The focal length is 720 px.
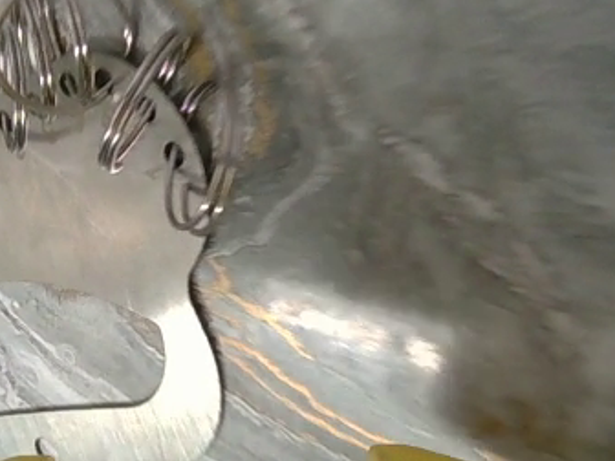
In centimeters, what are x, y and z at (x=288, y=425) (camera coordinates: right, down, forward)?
(-0.3, 3.3, 12.1)

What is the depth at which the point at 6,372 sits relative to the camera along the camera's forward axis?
160 millimetres

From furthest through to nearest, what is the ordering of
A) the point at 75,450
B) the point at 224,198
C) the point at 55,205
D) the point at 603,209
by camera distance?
the point at 75,450 → the point at 55,205 → the point at 224,198 → the point at 603,209

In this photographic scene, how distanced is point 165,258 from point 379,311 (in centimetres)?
3.9

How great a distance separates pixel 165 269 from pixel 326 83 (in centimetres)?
4.6

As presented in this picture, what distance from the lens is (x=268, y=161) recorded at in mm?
106

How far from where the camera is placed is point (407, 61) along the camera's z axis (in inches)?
3.61

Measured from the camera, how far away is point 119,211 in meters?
0.125

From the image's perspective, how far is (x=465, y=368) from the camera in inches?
4.00

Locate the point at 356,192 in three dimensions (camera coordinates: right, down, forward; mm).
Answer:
(6, -5, 101)

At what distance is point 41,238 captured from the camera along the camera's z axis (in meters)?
0.138

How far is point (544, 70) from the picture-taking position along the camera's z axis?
8.5cm

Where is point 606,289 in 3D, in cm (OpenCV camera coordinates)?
(3.5, 0.7, 8.9)

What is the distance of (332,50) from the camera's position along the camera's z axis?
96 millimetres

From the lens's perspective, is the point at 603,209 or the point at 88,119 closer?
the point at 603,209

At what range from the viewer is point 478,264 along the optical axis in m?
0.096

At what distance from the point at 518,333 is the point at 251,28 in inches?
2.15

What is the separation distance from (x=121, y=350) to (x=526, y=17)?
93 millimetres

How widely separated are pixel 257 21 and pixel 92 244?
56 mm

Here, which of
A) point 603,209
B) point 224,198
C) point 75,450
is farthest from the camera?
point 75,450

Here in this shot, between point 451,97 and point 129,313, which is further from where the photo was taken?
point 129,313

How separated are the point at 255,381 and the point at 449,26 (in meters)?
0.065
